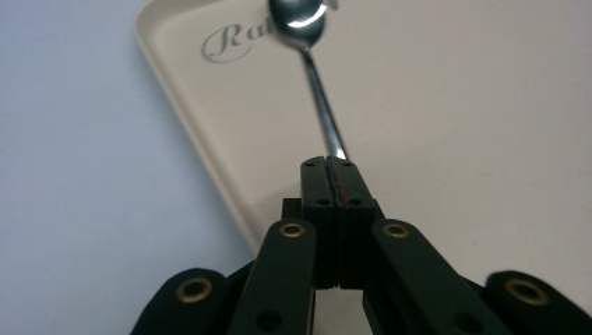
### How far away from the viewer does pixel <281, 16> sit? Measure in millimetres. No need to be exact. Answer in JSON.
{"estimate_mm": 185}

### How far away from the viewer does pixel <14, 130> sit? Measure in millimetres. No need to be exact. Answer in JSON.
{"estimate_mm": 151}

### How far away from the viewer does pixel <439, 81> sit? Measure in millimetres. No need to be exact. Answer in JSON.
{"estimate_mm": 169}

